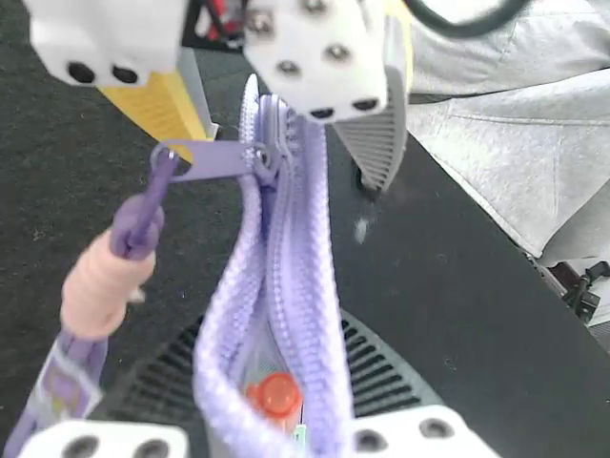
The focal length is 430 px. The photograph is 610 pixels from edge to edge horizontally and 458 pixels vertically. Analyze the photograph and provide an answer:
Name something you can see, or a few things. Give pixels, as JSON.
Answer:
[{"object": "purple pouch", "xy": [286, 278]}]

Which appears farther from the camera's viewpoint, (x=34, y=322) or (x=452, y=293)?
(x=452, y=293)

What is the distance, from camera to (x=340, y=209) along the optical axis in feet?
1.18

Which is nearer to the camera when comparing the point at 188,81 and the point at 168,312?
the point at 188,81

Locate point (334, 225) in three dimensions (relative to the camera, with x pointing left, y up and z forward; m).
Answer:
(-0.028, -0.001, 0.348)

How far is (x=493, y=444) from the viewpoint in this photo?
30.7cm

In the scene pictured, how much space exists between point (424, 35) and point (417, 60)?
29 mm

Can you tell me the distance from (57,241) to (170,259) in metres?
0.06

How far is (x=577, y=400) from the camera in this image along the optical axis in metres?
0.36

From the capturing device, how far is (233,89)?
0.38 metres

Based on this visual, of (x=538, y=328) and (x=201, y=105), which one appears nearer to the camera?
(x=201, y=105)

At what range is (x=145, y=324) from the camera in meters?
0.25

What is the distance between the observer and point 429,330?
33.5 cm

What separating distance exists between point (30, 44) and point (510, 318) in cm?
43.8

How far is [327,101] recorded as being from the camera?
99 millimetres

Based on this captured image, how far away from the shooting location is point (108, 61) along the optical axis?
0.10m

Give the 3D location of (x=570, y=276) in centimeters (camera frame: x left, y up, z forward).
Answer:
(-71.7, -13.8, 114.9)

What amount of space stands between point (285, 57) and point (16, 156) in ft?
0.82
